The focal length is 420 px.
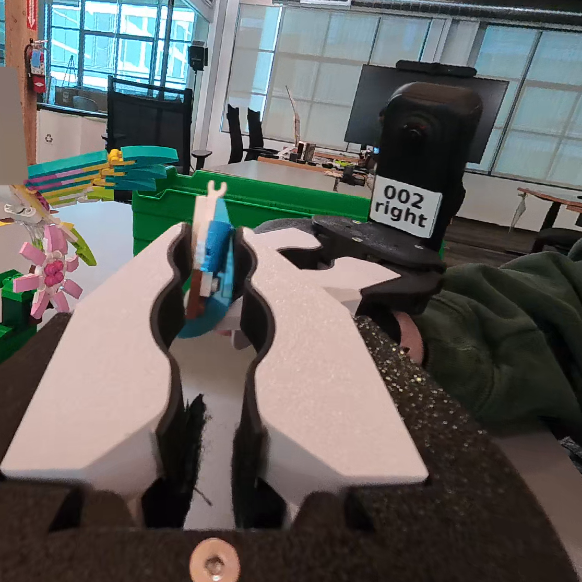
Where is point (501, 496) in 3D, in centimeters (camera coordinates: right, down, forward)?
(2.9, 3.0, 6.9)

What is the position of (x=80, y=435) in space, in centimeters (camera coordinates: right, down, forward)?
(-3.5, 2.4, 6.4)

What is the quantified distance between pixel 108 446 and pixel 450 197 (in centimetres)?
23.5

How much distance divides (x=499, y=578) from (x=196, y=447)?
0.186m

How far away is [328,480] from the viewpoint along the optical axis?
0.220 feet

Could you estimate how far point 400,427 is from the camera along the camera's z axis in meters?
0.076

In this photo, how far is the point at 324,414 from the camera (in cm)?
7.6

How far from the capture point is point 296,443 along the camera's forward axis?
0.070 meters

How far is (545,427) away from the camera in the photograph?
0.340 metres

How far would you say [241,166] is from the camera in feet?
7.182

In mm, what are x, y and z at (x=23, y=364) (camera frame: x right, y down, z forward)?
(-52, 14, 74)

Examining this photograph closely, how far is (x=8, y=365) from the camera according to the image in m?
0.072

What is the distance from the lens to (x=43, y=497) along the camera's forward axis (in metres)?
0.055

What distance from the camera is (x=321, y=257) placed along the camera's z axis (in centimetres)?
24.7
